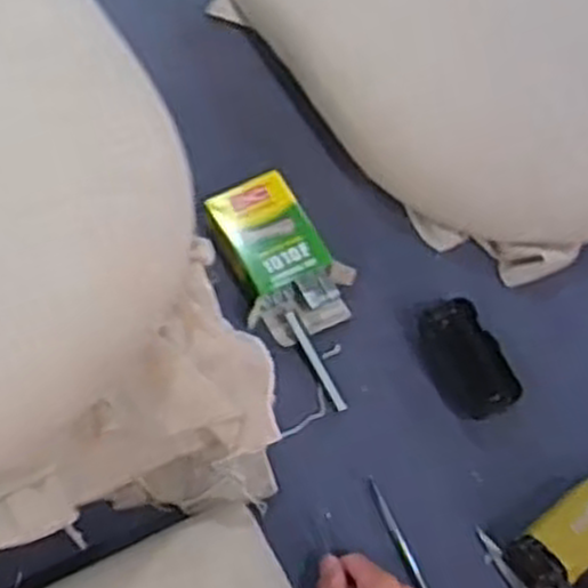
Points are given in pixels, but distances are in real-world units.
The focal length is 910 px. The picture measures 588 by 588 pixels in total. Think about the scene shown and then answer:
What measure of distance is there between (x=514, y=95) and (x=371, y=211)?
0.168 meters

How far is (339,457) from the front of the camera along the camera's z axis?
78.3cm

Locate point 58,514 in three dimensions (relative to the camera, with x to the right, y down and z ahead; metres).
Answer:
(-0.167, 0.155, 0.618)

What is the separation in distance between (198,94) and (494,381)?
408 mm

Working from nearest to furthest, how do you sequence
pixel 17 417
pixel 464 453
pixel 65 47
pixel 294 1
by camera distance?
pixel 17 417, pixel 65 47, pixel 464 453, pixel 294 1

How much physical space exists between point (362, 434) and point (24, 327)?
1.066ft

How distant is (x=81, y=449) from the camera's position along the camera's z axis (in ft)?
2.044

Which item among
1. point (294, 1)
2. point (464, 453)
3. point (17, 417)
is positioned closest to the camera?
point (17, 417)

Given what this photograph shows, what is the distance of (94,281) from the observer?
2.024 feet

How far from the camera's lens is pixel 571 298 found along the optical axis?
34.23 inches

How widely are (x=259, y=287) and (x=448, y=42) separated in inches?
9.97

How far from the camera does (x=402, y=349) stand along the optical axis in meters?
0.833

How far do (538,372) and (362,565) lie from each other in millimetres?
247

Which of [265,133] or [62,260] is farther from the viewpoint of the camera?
[265,133]

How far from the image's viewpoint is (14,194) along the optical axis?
612 millimetres

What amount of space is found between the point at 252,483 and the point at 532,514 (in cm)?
23.5

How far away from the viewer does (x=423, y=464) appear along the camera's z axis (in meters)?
0.781

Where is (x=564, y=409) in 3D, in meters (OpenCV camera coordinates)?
(0.234, 0.103, 0.819)

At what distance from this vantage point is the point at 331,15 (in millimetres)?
886

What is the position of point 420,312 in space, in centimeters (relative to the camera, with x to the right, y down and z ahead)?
(11.2, 1.9, 84.8)

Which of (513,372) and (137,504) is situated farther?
(513,372)

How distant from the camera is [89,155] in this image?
63.2 cm

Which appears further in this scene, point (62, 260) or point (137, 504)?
point (137, 504)
